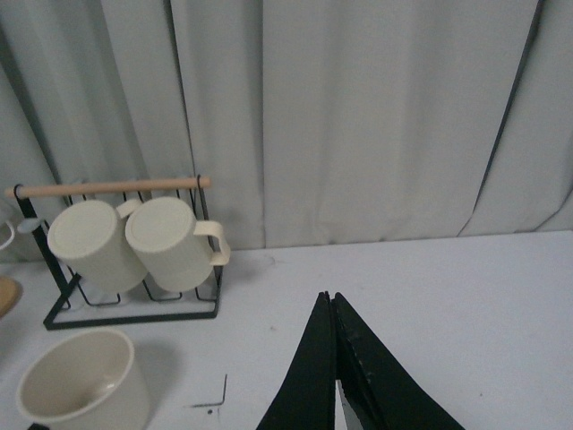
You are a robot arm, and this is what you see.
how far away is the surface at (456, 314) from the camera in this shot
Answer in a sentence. In this image, the depth of the surface at (456, 314) is roughly 474 millimetres.
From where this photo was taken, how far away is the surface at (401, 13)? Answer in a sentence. The camera sees the surface at (401, 13) at a depth of 394 millimetres.
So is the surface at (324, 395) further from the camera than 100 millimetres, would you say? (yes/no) no
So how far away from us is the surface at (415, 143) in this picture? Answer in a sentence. The surface at (415, 143) is at a depth of 491 millimetres.
